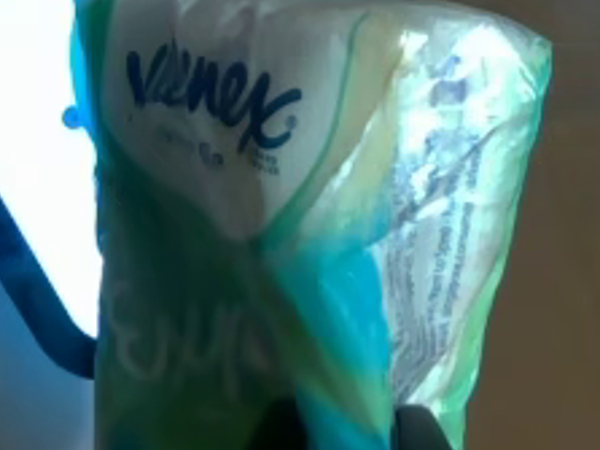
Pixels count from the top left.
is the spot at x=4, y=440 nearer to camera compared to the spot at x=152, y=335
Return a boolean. false
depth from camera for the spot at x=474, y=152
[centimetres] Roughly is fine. ~8 centimetres
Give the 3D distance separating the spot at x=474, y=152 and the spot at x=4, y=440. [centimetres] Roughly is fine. ~9 centimetres
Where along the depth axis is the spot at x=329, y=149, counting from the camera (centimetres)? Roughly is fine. ~7 centimetres
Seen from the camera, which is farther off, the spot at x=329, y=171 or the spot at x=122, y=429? the spot at x=122, y=429
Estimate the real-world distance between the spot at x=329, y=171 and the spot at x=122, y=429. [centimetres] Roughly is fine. ~4 centimetres
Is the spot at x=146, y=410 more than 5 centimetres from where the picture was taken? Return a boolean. true
